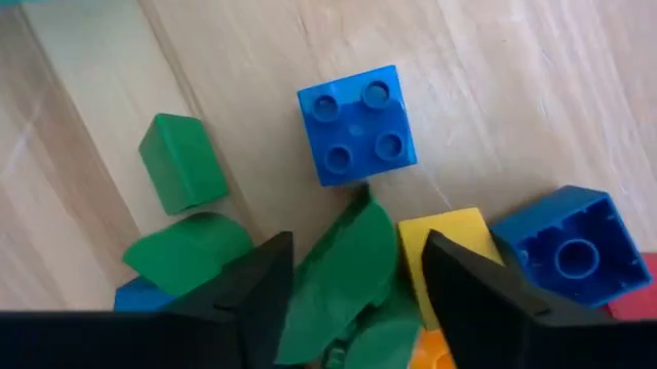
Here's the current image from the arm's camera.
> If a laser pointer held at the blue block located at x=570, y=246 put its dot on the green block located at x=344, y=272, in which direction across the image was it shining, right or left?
left
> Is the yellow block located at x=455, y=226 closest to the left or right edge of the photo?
right
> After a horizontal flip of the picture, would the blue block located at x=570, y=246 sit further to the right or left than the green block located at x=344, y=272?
left
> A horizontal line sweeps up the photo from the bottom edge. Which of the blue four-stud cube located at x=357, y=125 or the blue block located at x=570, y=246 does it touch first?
the blue block
